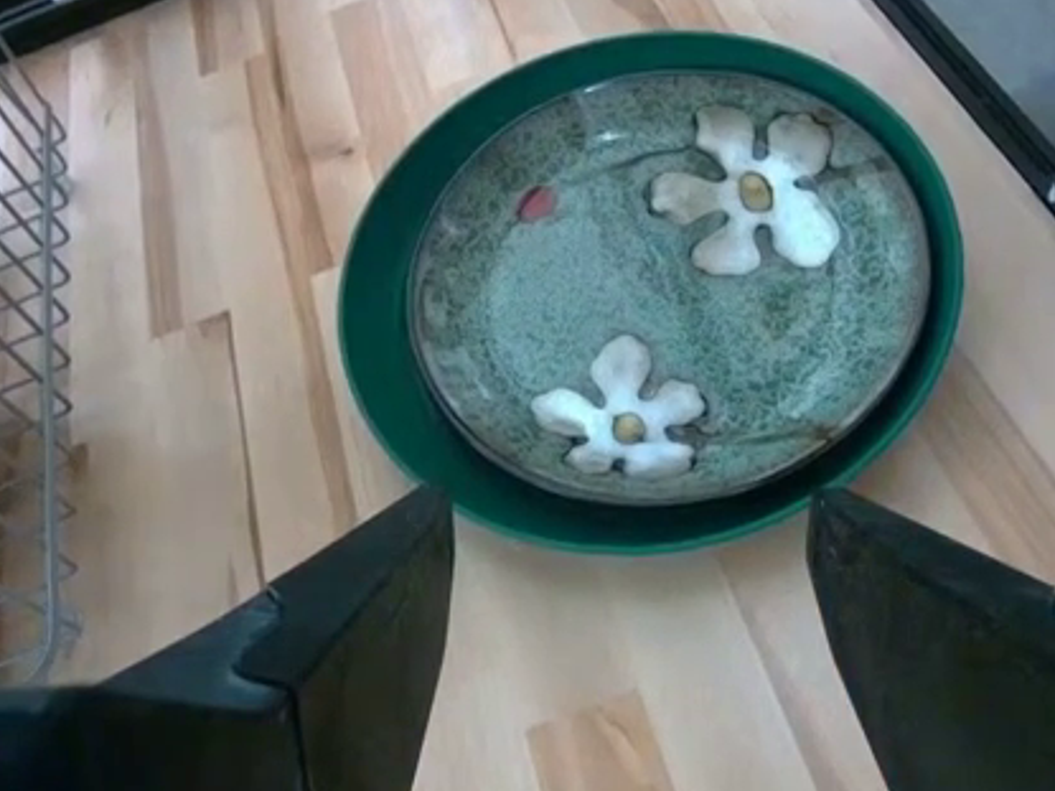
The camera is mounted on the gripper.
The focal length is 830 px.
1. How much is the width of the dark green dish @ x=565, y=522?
Maybe 9.6 inches.
